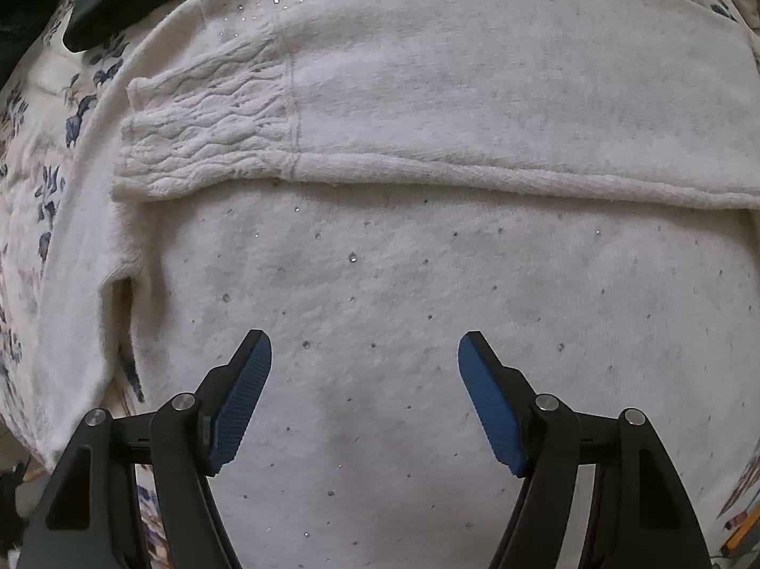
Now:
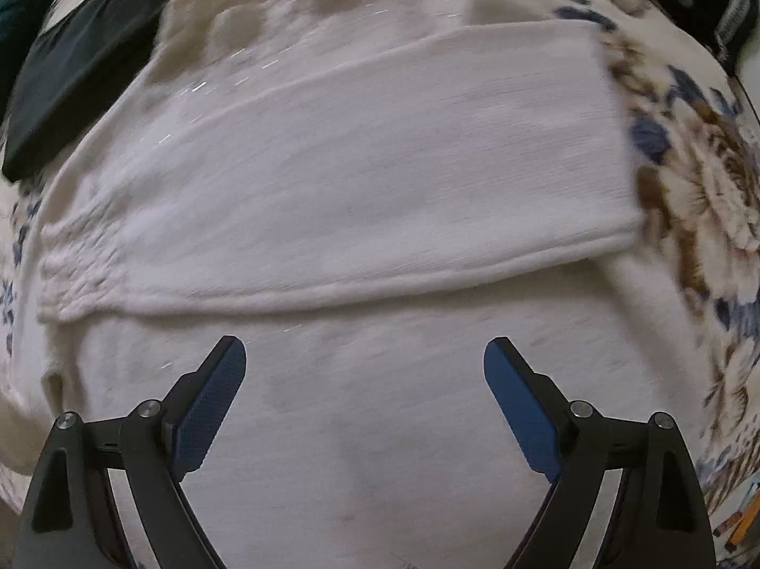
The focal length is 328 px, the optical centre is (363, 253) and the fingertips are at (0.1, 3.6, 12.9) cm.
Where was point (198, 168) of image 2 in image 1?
[425, 20]
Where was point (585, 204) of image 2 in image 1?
[759, 169]
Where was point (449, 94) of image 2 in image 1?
[676, 44]
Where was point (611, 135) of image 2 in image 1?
out of view
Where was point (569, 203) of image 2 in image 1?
[750, 164]
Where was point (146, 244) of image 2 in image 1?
[346, 89]
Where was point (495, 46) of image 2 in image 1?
[700, 20]
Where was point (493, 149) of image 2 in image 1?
[708, 101]
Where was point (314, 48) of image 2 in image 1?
out of view
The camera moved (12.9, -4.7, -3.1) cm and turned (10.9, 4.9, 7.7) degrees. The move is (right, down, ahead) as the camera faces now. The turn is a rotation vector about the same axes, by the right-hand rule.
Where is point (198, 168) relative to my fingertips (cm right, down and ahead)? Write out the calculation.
Same point in image 1: (425, 20)
Lens distortion: too large to triangulate
Estimated depth ~ 21.7 cm
Right of the camera ~ -12.4 cm
Down from the camera ~ -6.3 cm
Offset = (right, down, depth) - fingertips = (-12.4, -6.3, 21.7) - (0.1, 3.6, 12.9) = (-12.5, -9.9, 8.8) cm
Would the fingertips close on that exact spot? no
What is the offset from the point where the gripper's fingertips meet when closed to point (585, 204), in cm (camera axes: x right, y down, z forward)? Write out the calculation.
Same point in image 1: (759, 169)
Lens distortion: too large to triangulate
Estimated depth ~ 15.0 cm
Right of the camera ~ 12.3 cm
Down from the camera ~ -2.7 cm
Offset = (right, down, depth) - fingertips = (12.3, -2.7, 15.0) - (0.1, 3.6, 12.9) = (12.2, -6.3, 2.1) cm
Would the fingertips close on that exact spot? no
